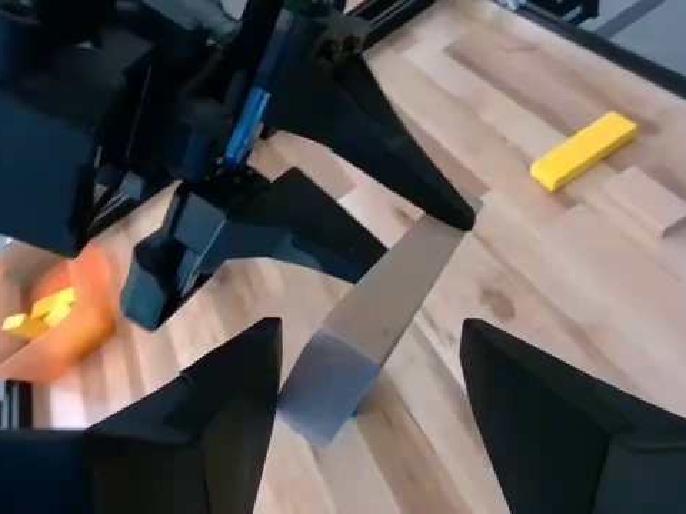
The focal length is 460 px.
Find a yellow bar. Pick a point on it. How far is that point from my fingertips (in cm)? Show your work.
Where the fingertips would meet: pixel (380, 342), depth: about 11.0 cm
Yellow bar: pixel (609, 133), depth: about 41.0 cm
Forward = object depth - fingertip depth = 41.0 - 11.0 = 30.0 cm
Right of the fingertips: about 23.3 cm
Down from the fingertips: about -13.3 cm
Distance = sqrt(forward^2 + right^2 + down^2) = sqrt(30.0^2 + 23.3^2 + (-13.3)^2) = 40.2 cm
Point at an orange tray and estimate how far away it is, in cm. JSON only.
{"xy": [27, 273], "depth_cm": 62.0}
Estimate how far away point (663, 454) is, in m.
0.052
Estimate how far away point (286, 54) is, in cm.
14.1
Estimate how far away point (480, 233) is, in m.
0.424
